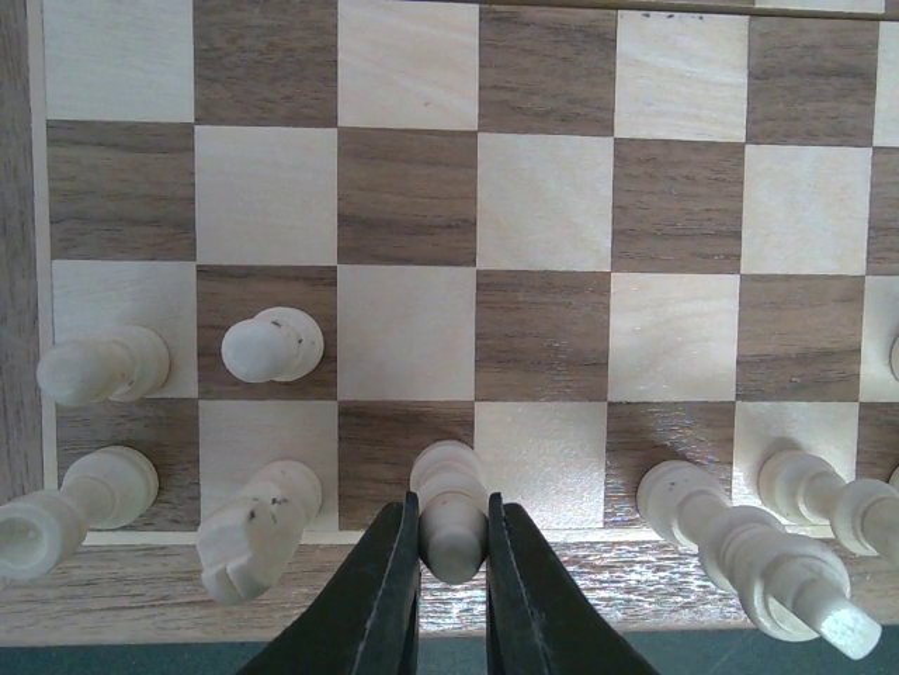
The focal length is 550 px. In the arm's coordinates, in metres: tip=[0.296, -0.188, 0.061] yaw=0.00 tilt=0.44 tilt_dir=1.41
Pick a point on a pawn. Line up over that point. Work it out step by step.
Pawn: pixel (276, 345)
Spot straight below the gripper: (455, 531)
Error right in the picture ≈ -0.032 m
Error up in the picture ≈ 0.032 m
Picture right, in the arm's axes = (cos(yaw), sin(yaw)) = (cos(0.00), sin(0.00)) = (1.000, 0.000)
Picture up, in the arm's axes = (-sin(yaw), cos(yaw)) = (0.000, 1.000)
Move = error right * picture right + error up * picture up = -0.032 * (1.000, 0.000) + 0.032 * (0.000, 1.000) = (-0.032, 0.032) m
Goal = tip + move = (0.296, -0.188) + (-0.032, 0.032) = (0.264, -0.156) m
Distance to move = sqrt((-0.032)^2 + 0.032^2) = 0.045 m
Lined up before moving (within 0.02 m)? 0.045 >= 0.02, so no
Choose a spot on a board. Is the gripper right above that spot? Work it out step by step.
Board: pixel (585, 245)
Spot straight below the gripper: (455, 531)
Error right in the picture ≈ 0.031 m
Error up in the picture ≈ 0.054 m
Picture right, in the arm's axes = (cos(yaw), sin(yaw)) = (cos(0.00), sin(0.00)) = (1.000, 0.000)
Picture up, in the arm's axes = (-sin(yaw), cos(yaw)) = (0.000, 1.000)
Move = error right * picture right + error up * picture up = 0.031 * (1.000, 0.000) + 0.054 * (0.000, 1.000) = (0.031, 0.054) m
Goal = tip + move = (0.296, -0.188) + (0.031, 0.054) = (0.327, -0.134) m
Distance to move = sqrt(0.031^2 + 0.054^2) = 0.062 m
Lined up (within 0.02 m)? 0.062 >= 0.02, so no
